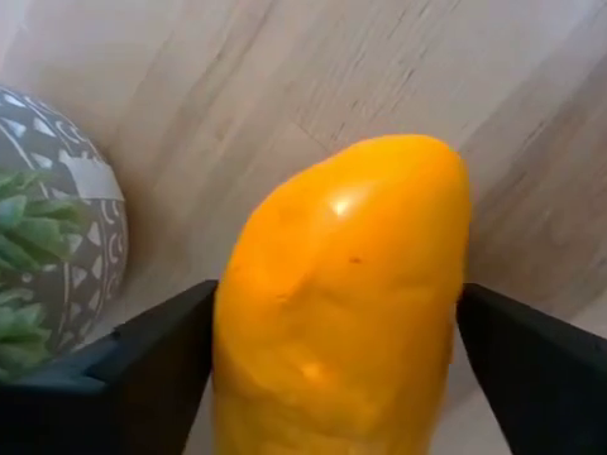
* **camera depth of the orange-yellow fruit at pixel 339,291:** 79 mm
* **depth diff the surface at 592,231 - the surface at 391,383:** 27 mm
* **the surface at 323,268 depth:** 79 mm
